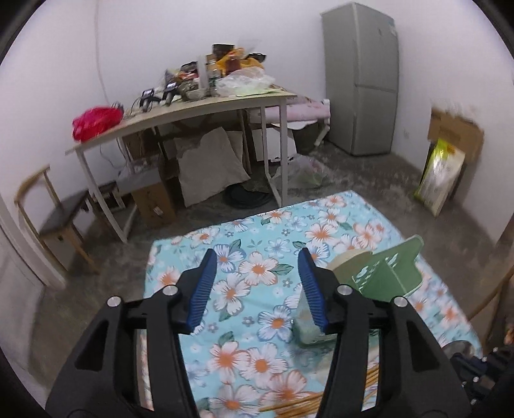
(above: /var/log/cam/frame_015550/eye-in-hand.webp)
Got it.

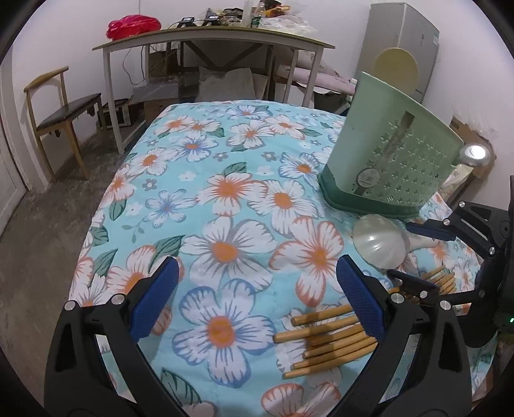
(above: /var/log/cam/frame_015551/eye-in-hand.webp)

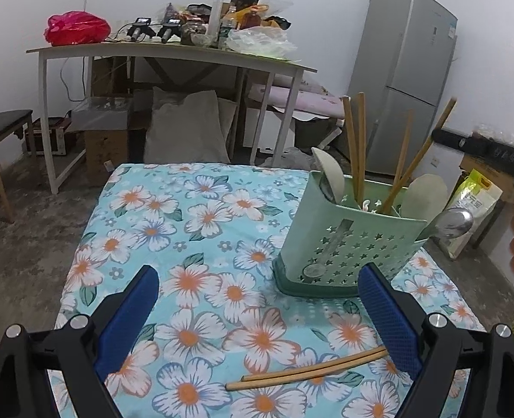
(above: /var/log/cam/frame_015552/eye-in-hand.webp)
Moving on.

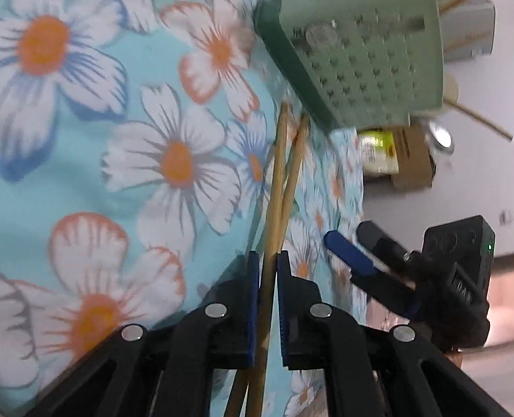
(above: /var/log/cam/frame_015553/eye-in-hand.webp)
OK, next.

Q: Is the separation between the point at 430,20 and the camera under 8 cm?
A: no
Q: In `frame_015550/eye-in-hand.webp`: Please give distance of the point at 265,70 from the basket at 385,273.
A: 211.1 cm
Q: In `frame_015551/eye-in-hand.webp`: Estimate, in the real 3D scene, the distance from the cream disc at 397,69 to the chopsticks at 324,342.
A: 23.7 cm
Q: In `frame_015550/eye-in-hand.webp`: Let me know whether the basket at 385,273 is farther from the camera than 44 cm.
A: no
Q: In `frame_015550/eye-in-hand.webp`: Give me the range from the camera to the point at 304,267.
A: 10.3 cm
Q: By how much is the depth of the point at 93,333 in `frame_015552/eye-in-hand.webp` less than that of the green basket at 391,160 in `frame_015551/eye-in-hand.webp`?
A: 9.1 cm
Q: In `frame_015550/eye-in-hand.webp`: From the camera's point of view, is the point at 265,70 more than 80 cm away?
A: yes
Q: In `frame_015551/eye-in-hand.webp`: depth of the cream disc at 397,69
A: 11.7 cm
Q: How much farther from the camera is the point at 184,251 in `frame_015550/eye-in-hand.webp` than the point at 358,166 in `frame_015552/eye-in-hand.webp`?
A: 12.5 cm
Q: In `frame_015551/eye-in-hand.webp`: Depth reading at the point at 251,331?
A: 10.6 cm
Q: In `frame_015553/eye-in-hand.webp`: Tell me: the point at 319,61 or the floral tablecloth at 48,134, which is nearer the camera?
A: the floral tablecloth at 48,134
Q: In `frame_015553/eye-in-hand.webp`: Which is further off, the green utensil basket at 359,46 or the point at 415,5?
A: the green utensil basket at 359,46
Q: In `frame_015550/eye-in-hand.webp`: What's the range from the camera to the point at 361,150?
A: 179.2 cm
